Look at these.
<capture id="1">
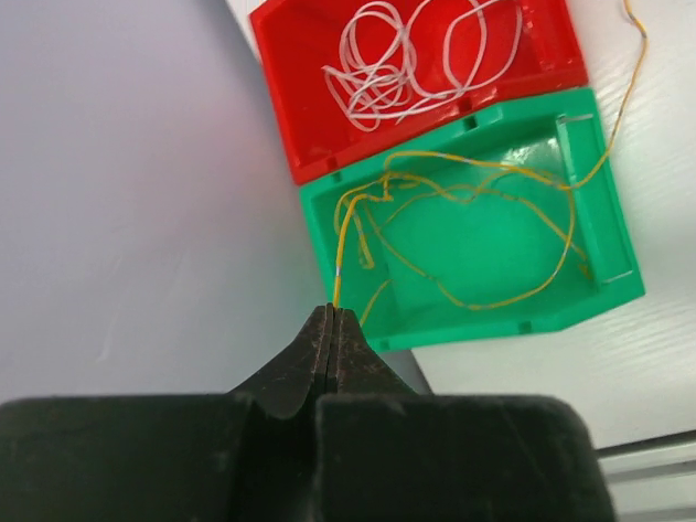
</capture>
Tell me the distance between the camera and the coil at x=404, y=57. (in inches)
Depth: 11.5 in.
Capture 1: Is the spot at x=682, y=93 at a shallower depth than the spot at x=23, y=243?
no
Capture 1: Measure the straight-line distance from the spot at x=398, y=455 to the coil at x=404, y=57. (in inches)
About 12.0 in.
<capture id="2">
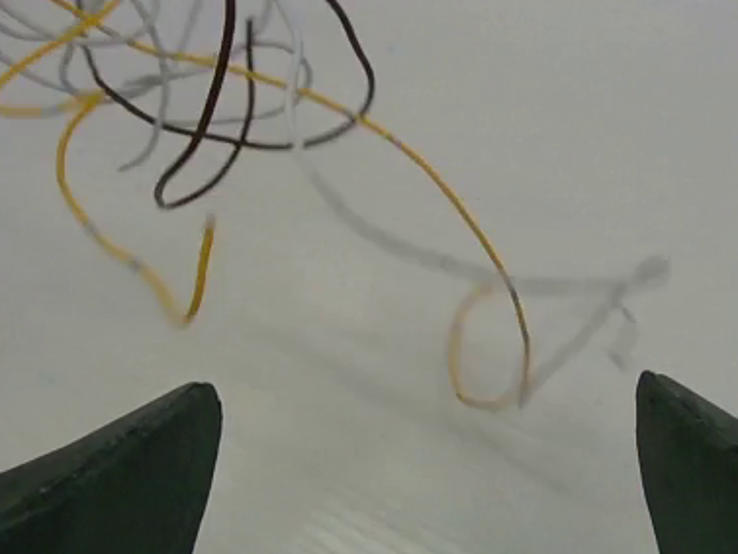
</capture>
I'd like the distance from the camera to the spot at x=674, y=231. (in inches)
Maybe 11.7 in.
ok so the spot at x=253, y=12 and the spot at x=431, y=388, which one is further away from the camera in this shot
The spot at x=253, y=12 is farther.
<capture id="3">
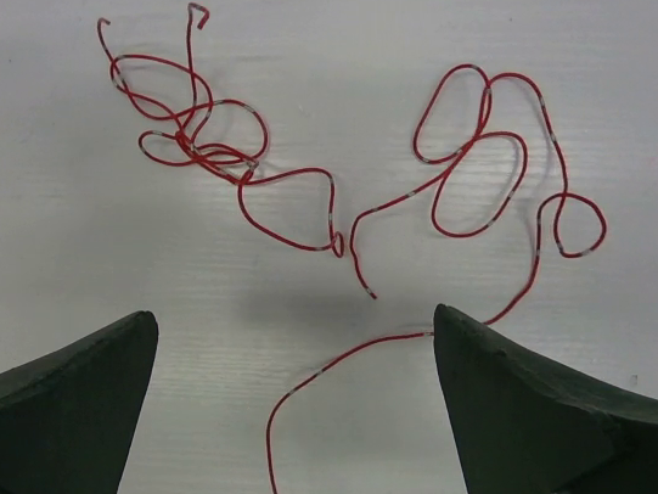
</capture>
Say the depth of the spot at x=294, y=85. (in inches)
Roughly 8.0 in from the viewpoint.
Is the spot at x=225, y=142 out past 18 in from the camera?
no
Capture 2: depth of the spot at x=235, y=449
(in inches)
The depth is 11.2 in.
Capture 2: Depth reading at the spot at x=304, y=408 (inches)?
About 11.3 in.
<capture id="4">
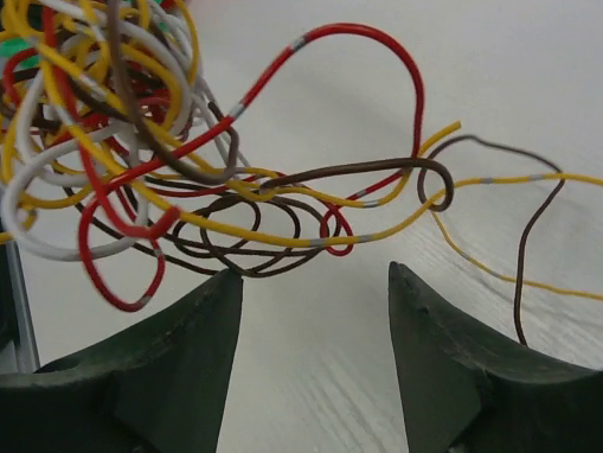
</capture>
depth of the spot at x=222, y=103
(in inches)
Maybe 14.4 in.
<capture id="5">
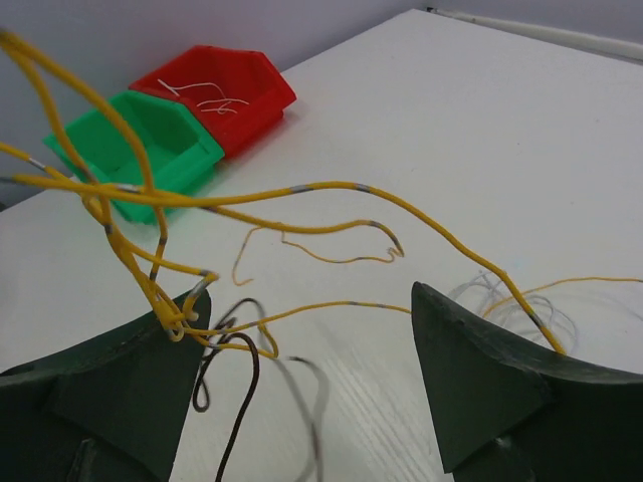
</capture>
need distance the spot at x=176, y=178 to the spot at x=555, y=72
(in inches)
About 16.8 in.
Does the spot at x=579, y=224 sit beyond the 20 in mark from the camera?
no
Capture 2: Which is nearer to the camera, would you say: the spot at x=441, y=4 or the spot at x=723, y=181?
It looks like the spot at x=723, y=181 is nearer.
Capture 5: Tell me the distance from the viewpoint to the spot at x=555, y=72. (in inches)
The depth is 17.1 in.
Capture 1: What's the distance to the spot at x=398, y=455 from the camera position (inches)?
Close to 1.2 in.
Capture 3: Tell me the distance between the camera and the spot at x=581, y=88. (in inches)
It's about 7.7 in away.
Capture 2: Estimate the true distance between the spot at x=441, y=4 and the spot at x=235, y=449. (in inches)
Looks like 10.1 in.
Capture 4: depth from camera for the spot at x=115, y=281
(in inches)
13.6 in from the camera.
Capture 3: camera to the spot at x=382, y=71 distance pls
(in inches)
I'd estimate 7.9 in.
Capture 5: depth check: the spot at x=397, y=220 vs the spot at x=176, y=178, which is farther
It's the spot at x=176, y=178.
